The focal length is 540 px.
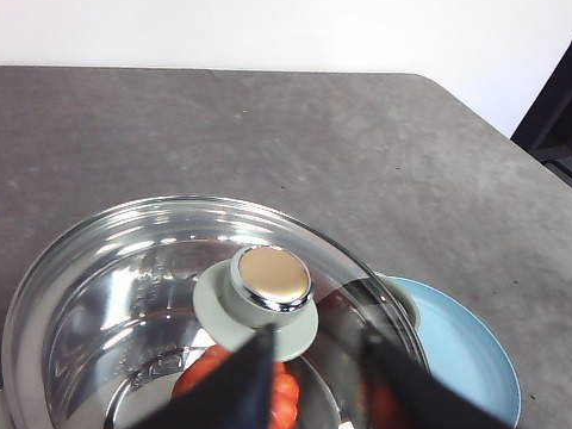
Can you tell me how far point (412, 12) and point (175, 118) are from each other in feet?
1.861

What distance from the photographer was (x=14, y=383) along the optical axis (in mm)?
260

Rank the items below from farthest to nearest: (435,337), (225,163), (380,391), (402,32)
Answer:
(402,32), (225,163), (435,337), (380,391)

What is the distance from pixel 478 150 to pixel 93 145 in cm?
66.2

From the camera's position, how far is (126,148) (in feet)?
2.159

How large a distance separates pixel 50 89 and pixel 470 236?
0.582 m

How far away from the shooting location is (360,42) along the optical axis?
103.8 cm

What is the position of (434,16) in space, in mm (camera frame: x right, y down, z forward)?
(298, -399, 1087)

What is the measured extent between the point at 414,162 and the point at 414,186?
72mm

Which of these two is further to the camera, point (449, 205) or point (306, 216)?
point (449, 205)

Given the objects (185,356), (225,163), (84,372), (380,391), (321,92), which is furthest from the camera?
(321,92)

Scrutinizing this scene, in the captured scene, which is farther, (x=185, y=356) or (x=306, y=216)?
(x=306, y=216)

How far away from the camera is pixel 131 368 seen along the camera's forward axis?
0.363 metres

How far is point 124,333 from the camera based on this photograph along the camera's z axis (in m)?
0.360

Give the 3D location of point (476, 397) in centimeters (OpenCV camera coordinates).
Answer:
(18.7, 18.0, 51.8)

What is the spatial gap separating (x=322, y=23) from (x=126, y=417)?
2.556 feet

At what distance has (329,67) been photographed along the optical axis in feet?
3.412

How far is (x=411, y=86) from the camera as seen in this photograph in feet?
3.713

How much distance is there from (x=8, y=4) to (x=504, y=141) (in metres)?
0.854

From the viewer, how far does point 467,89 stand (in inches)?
51.94

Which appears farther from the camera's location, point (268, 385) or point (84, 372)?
point (84, 372)

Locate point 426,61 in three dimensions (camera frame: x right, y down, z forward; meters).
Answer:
(0.304, -0.333, 1.172)

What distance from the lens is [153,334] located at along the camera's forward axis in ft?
1.224
